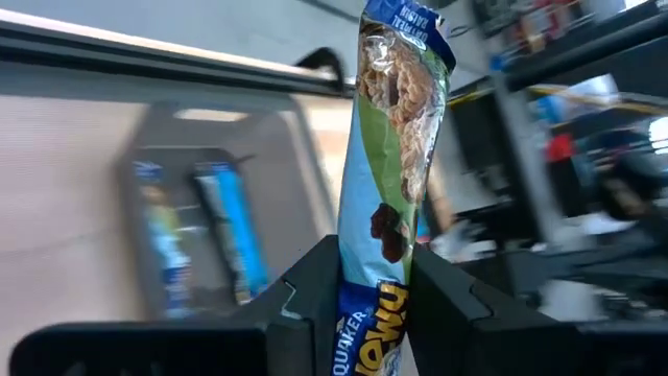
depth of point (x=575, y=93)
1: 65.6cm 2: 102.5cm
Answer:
2
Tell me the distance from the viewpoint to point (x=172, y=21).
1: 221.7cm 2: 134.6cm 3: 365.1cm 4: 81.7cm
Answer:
2
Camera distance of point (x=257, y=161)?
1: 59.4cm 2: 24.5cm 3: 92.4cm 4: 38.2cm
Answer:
4
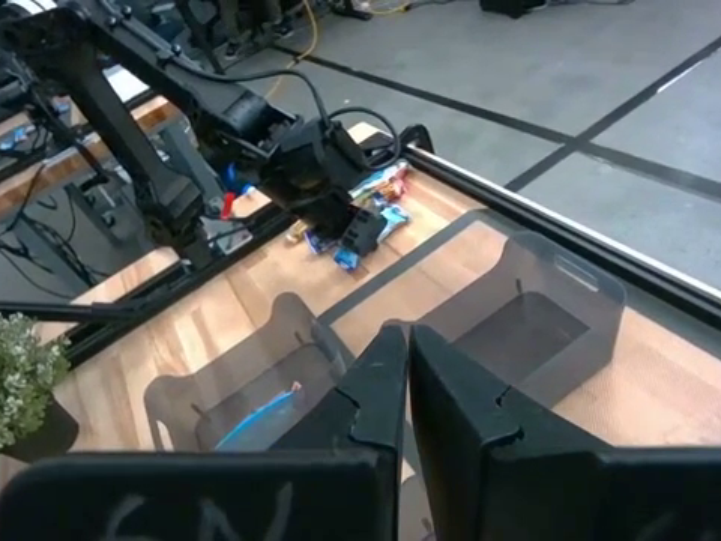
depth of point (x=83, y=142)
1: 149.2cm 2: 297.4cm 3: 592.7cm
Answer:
1
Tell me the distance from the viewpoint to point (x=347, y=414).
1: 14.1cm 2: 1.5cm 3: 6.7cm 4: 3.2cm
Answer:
3
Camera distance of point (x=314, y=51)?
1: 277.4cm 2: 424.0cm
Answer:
2
